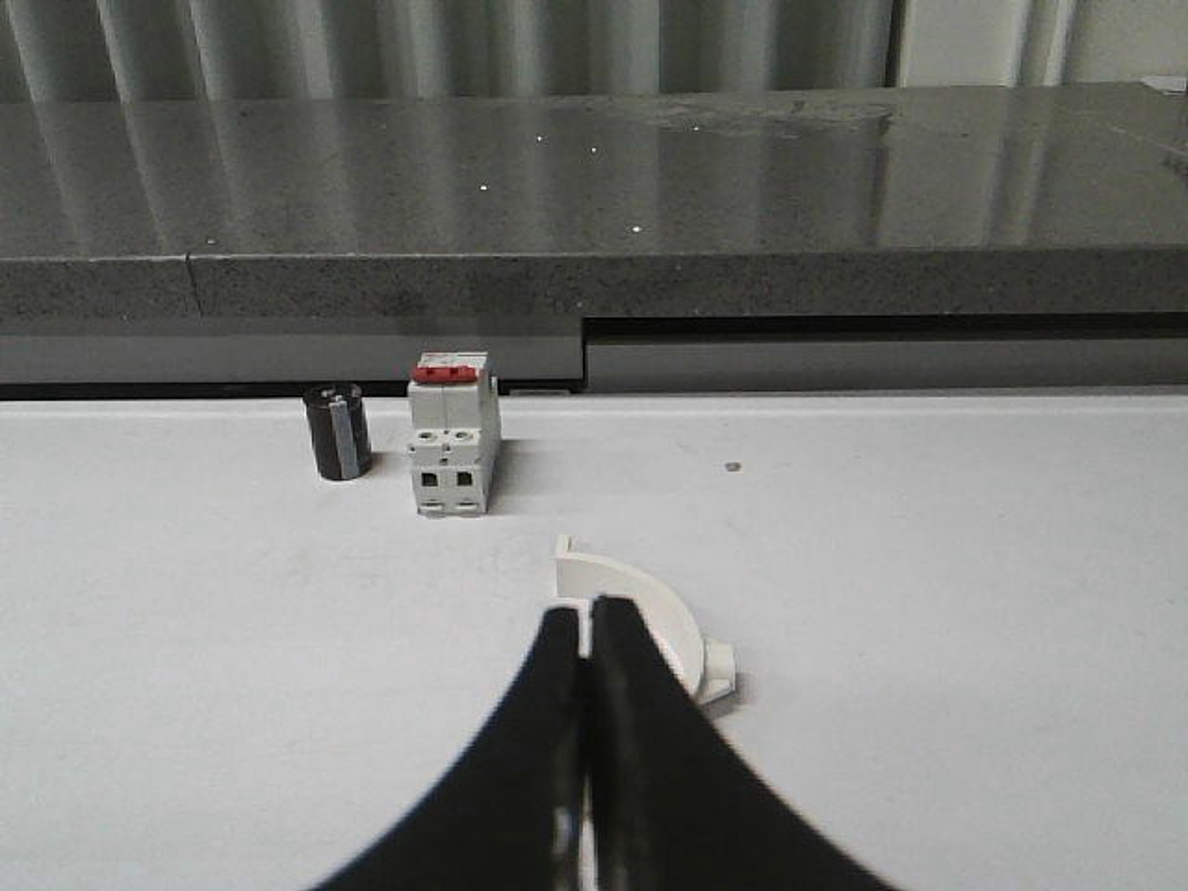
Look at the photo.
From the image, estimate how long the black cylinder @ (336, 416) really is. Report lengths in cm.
5.1 centimetres.

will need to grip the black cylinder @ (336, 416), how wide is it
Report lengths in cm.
2.8 centimetres.

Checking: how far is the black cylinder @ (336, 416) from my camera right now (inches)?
18.8 inches.

